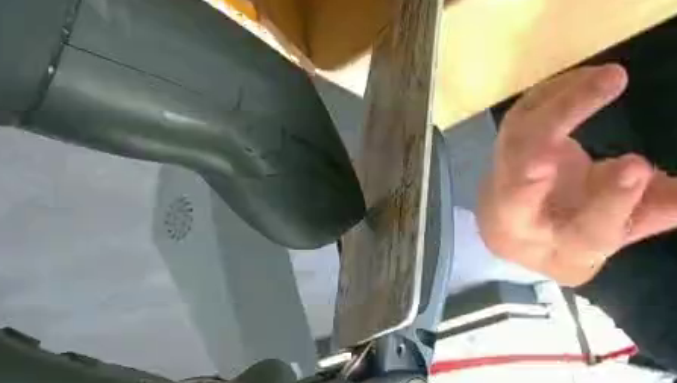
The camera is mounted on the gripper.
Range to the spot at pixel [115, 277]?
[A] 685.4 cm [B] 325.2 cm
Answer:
B
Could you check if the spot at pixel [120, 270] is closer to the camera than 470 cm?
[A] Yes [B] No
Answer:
A
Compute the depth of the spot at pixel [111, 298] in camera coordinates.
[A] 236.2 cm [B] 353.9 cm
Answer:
B
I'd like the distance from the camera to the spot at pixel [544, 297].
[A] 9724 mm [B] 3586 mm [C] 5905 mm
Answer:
C
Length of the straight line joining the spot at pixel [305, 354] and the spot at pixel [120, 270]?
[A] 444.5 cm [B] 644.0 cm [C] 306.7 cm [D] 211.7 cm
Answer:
D
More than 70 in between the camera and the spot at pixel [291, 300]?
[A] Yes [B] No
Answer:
B
